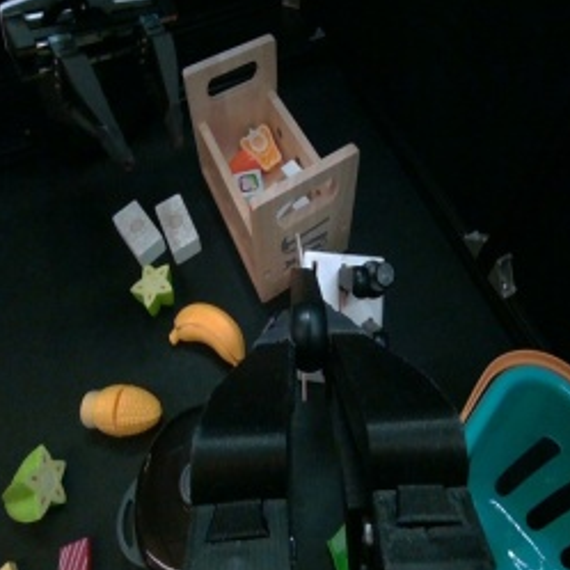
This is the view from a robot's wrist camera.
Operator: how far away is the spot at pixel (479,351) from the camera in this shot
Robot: approx. 409 mm
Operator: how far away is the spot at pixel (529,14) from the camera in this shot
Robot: approx. 318 mm
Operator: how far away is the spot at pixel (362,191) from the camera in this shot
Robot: approx. 520 mm
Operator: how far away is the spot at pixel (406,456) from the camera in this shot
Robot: approx. 71 mm
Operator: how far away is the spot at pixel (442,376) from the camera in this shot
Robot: approx. 397 mm
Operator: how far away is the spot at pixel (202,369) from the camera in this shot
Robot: approx. 409 mm
